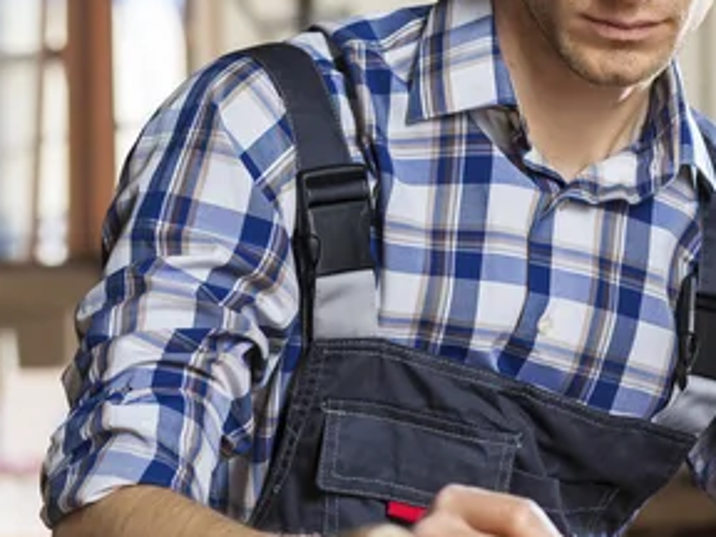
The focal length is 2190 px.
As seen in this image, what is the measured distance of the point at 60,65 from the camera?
8439 mm

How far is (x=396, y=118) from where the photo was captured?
6.33 ft

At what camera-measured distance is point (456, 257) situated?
75.4 inches

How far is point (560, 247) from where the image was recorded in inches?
76.5

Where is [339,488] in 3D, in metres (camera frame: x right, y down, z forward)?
(-0.02, 0.18, 1.85)

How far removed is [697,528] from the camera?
656cm

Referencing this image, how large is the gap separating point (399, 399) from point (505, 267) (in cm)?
16

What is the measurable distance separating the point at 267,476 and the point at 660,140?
1.52 feet

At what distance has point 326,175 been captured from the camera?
1855 mm

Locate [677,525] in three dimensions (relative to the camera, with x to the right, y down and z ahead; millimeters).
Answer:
(919, 741, 6274)

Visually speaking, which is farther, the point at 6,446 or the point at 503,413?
the point at 6,446

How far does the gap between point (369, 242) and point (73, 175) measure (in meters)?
6.61

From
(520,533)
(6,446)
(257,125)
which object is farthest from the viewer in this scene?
(6,446)

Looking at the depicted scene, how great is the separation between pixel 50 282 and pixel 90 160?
1.75ft

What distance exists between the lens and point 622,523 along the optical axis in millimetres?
2037

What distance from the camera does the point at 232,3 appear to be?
8084 millimetres

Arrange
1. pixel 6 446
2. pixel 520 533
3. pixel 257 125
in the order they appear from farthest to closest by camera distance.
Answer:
1. pixel 6 446
2. pixel 257 125
3. pixel 520 533

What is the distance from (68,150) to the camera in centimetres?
842

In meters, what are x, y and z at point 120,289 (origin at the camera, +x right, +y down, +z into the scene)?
(-0.19, 0.02, 1.78)

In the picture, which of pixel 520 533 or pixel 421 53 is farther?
pixel 421 53

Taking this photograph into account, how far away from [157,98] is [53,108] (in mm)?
473

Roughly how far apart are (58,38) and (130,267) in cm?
676

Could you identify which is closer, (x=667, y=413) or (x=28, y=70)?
(x=667, y=413)
